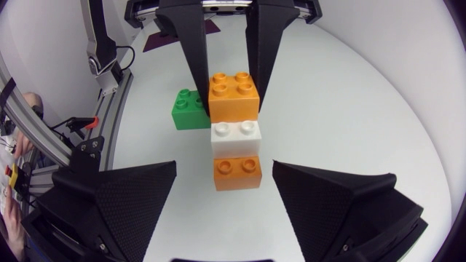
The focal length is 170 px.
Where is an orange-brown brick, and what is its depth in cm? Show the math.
Pixel: (234, 95)
Endpoints: (208, 98), (257, 96)
Size in pixels = √((257 − 208)² + (98 − 96)²) = 49 px
Real size ≈ 3.0 cm
Distance = focal length × real size / size in pixels = 170 × 3.0 / 49 = 10.4 cm
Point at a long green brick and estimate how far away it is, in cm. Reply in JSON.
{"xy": [190, 116], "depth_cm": 12.6}
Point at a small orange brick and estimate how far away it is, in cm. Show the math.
Pixel: (237, 171)
Endpoints: (214, 175), (260, 172)
Size in pixels = √((260 − 214)² + (175 − 172)²) = 46 px
Real size ≈ 3.0 cm
Distance = focal length × real size / size in pixels = 170 × 3.0 / 46 = 11.1 cm
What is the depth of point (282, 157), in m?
0.260
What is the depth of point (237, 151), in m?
0.105
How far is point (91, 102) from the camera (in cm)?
139.2
